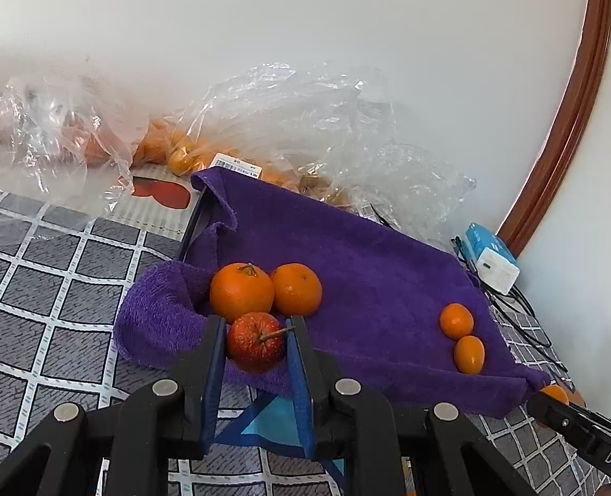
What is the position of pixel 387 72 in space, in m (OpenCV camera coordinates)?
(0.133, -0.263, 0.435)

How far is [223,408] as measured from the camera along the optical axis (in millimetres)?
160

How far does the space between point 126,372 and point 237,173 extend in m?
0.230

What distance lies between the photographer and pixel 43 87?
8.52 inches

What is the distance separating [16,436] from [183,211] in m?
0.249

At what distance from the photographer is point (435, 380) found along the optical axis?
8.23 inches

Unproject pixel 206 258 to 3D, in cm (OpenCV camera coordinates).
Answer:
(-7.2, 0.8, 22.9)

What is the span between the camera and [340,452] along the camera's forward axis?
0.067 metres

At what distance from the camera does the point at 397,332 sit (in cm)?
28.1

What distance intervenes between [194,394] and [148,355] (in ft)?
0.352

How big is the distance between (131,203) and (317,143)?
25.7cm

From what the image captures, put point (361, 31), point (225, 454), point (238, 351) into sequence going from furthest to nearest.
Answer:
point (361, 31), point (225, 454), point (238, 351)

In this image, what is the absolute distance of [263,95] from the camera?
14.63 inches

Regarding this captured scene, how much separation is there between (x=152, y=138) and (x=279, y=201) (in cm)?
17.4

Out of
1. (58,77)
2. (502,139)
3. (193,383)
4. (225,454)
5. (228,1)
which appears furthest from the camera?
(502,139)

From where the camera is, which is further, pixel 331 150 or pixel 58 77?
pixel 331 150

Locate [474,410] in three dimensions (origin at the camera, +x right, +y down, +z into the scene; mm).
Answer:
(156, 142, 237)

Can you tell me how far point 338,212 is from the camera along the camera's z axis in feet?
1.181

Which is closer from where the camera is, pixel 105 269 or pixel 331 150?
pixel 105 269

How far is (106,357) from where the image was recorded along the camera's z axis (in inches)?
5.60

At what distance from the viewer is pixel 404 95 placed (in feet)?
1.513

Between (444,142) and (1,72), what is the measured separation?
2.448ft

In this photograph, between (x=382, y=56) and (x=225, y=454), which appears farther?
(x=382, y=56)
